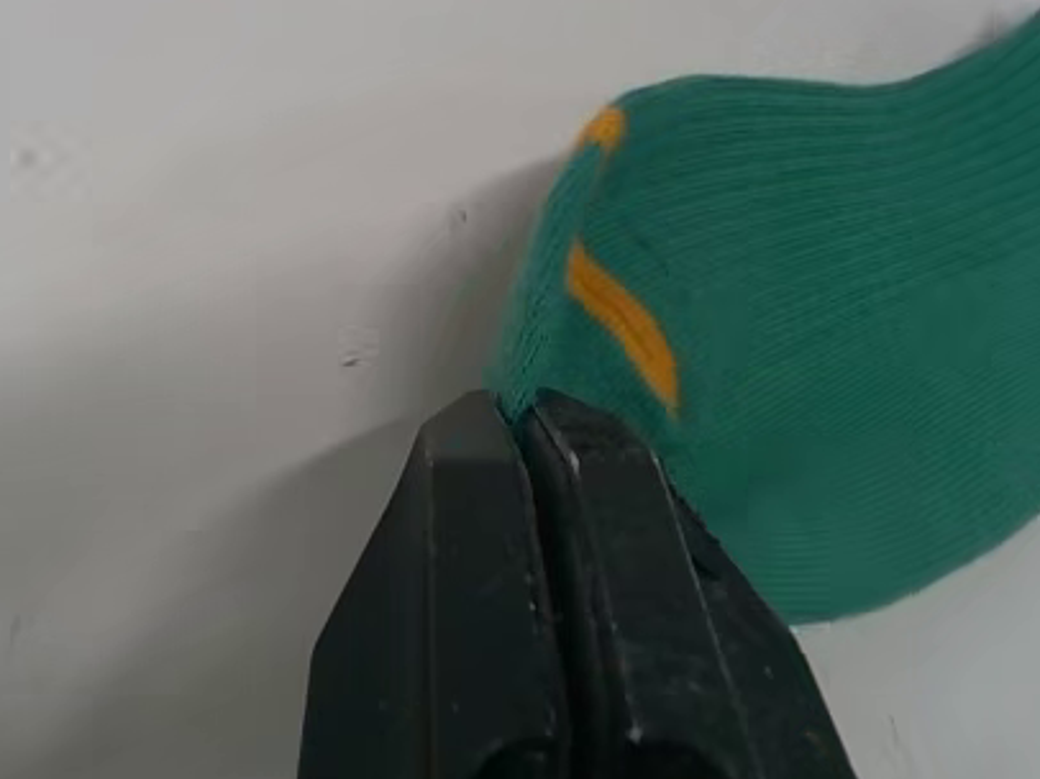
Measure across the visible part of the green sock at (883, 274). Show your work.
True size ≈ 7.1 cm
Edges: (830, 84), (964, 563)
Apparent size = √((964 - 830)² + (563 - 84)²) = 497 px
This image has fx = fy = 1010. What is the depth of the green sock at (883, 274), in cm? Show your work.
Depth = focal length × true size / apparent size = 1010 × 7.1 / 497 = 14.4 cm
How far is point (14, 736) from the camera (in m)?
0.097
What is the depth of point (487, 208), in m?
0.145
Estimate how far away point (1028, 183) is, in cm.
16.5
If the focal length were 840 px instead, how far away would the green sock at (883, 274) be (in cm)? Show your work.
Depth = focal length × true size / apparent size = 840 × 7.1 / 497 = 12.0 cm
